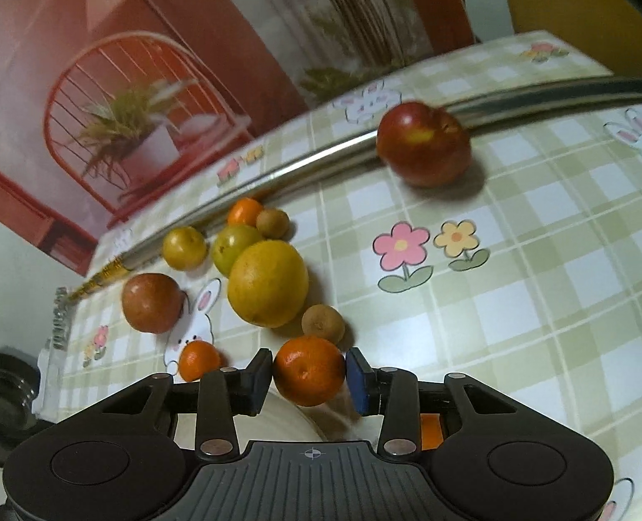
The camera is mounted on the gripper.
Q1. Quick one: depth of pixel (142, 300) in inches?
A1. 9.9

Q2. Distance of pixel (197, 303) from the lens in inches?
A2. 11.3

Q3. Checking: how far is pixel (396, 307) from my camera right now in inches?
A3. 7.7

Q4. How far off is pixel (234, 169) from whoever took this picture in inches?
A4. 15.5

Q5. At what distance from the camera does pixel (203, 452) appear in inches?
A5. 2.0

